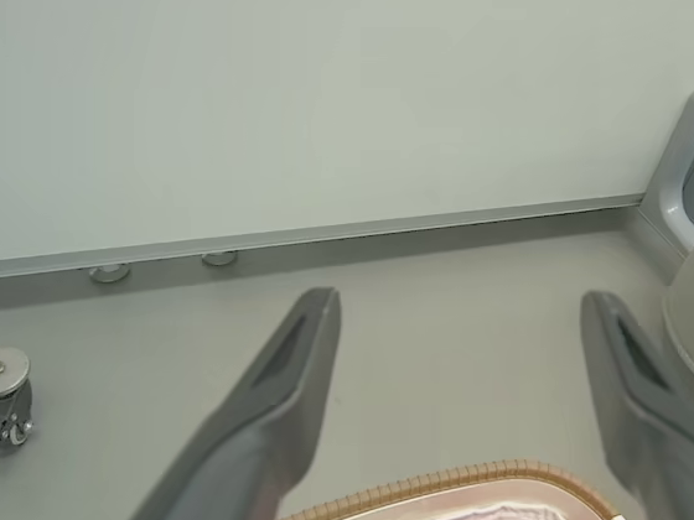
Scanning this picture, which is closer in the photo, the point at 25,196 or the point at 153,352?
the point at 25,196

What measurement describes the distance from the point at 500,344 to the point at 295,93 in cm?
33.6

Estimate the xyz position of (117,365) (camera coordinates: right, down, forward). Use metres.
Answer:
(-0.212, 0.100, 0.608)

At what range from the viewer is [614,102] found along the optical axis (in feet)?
2.13

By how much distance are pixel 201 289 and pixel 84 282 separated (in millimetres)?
117

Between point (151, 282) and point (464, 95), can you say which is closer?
point (464, 95)

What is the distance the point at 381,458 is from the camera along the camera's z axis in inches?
21.49

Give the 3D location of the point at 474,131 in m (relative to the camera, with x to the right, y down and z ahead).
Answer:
(0.136, -0.135, 0.627)

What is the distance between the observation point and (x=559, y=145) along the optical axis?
2.197 ft

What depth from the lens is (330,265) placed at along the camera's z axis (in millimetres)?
726

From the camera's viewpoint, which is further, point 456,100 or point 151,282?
point 151,282

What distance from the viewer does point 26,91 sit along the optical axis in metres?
0.49

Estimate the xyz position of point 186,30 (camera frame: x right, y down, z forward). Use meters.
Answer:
(-0.120, -0.177, 0.494)

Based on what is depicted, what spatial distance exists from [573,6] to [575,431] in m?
0.41

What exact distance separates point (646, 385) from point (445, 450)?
50.6 centimetres

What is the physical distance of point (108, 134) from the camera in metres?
0.54

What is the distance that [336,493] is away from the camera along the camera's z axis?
0.52 m

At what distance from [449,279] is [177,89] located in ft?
1.20

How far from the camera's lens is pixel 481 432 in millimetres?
568

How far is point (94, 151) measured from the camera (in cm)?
54.3

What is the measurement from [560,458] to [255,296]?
1.181 ft
